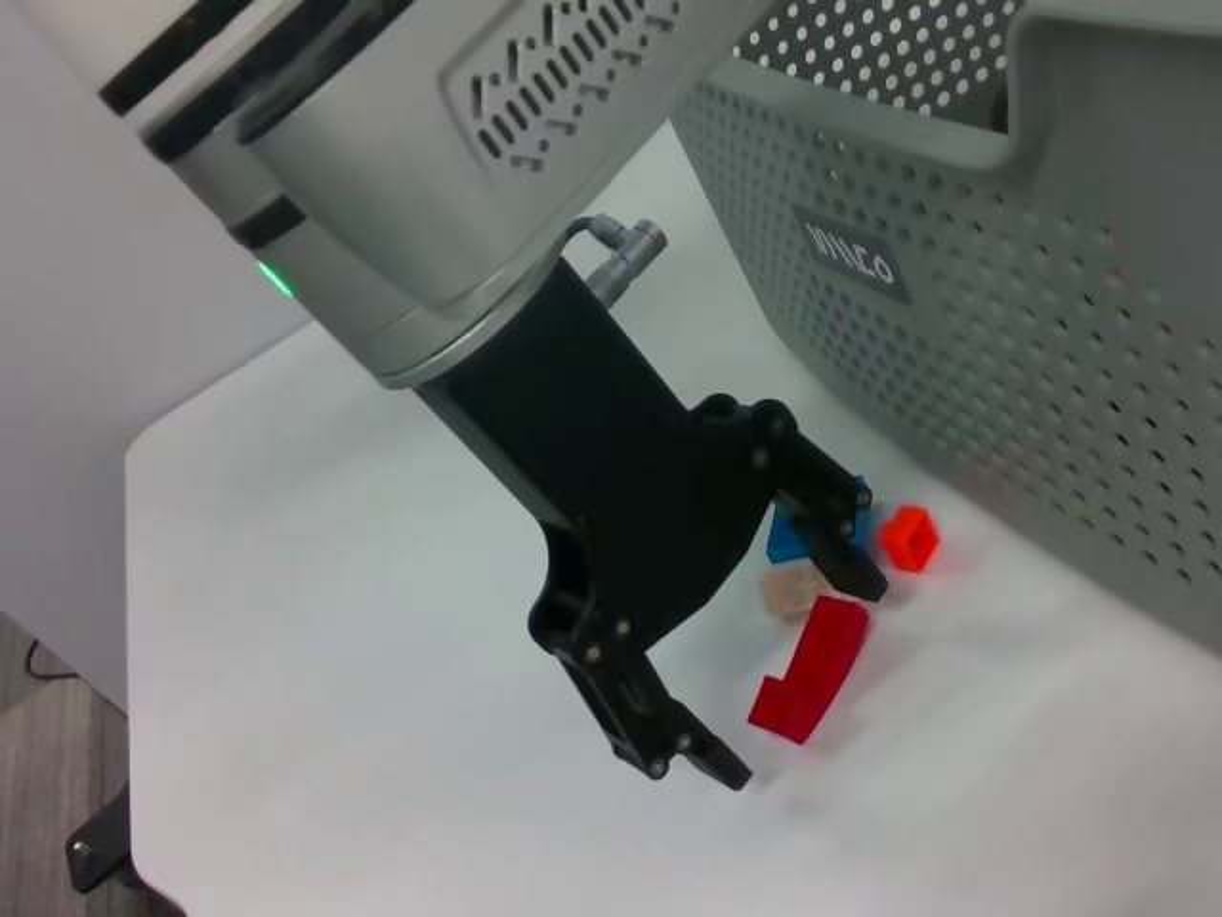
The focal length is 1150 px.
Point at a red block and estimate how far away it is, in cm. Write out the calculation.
Pixel: (909, 539)
Edge pixels: (890, 559), (931, 519)
Size in the image = √((931 − 890)² + (559 − 519)²) = 57 px
Real size ≈ 1.8 cm
Distance from the camera = focal length × real size ÷ size in the image = 1150 × 1.8 ÷ 57 = 36.3 cm
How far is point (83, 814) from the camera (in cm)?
165.6
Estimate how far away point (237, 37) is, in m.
0.177
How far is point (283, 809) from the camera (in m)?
0.430
